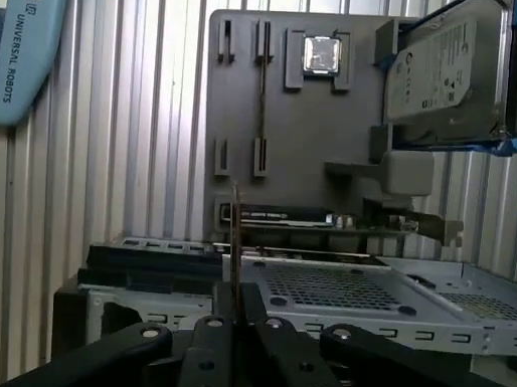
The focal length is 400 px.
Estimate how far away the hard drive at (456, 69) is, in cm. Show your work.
True size ≈ 10.4 cm
Edges: (456, 1), (456, 145)
Size in the image = 145 - 1 = 144 px
Depth = focal length * true size / size in the image = 400 * 10.4 / 144 = 28.9 cm
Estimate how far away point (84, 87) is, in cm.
38.3
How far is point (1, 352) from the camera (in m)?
0.403
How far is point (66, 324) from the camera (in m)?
0.228
